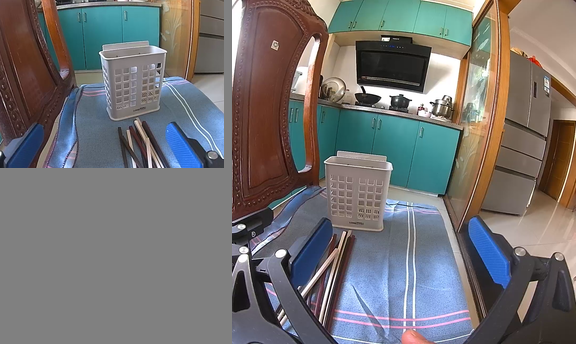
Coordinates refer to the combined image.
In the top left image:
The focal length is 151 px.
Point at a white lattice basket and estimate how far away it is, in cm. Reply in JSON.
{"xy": [133, 85], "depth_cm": 31.8}
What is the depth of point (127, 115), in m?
0.35
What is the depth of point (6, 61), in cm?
16.6
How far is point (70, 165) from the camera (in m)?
0.22
